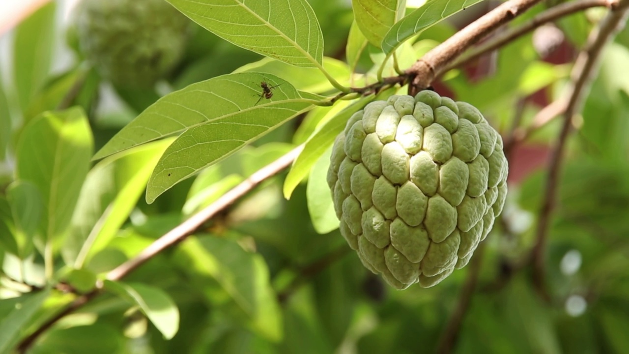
1. How far does the sunlit leaf at x=220, y=127 sit from the green leaf at x=207, y=108 (centimetres)? No need to be exact.
1 centimetre
2. How far from the camera would you say the green leaf at x=207, y=108 is?
a. 38 centimetres
b. 19 centimetres
a
3. So how far away from us is the dark green leaf at x=55, y=163 in this picture?
a. 25 centimetres
b. 53 centimetres
c. 17 centimetres
d. 37 centimetres
b
